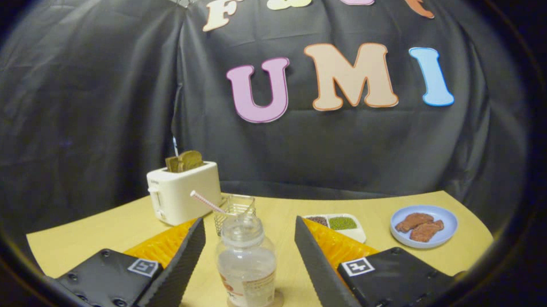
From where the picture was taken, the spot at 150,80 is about 0.842 meters away.
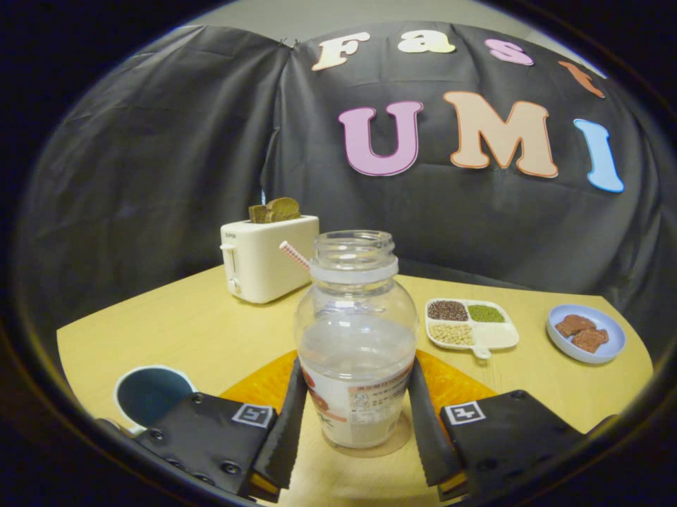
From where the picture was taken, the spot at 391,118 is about 0.613 meters away.
